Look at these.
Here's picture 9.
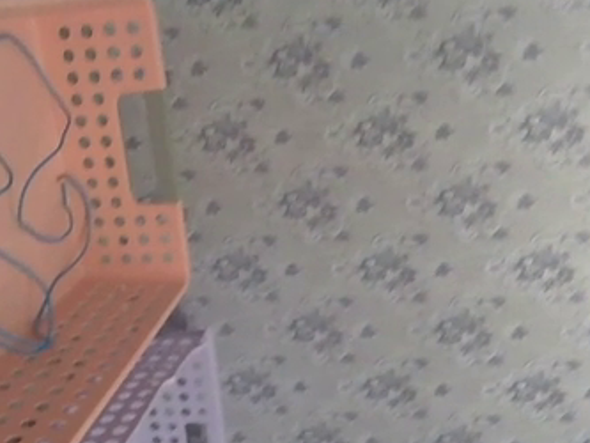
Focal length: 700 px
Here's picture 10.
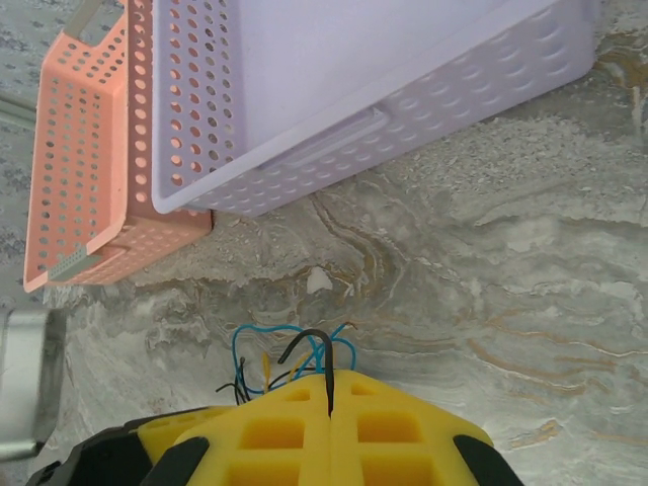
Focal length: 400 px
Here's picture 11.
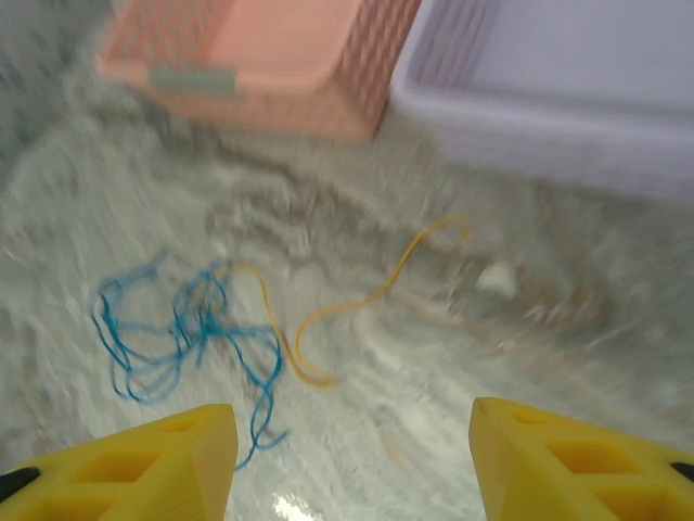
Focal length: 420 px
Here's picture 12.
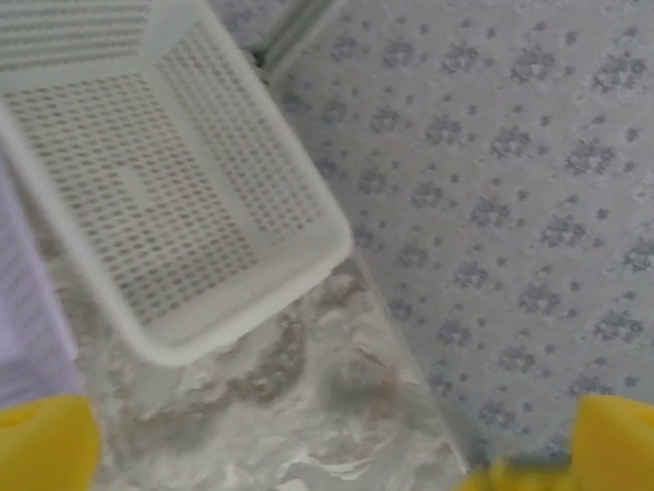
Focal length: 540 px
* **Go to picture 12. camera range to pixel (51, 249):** 46 centimeters
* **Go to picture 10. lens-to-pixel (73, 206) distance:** 45 centimeters
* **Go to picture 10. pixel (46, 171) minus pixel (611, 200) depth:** 27 centimeters
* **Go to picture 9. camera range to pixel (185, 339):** 55 centimeters
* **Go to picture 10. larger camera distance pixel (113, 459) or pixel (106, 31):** pixel (106, 31)
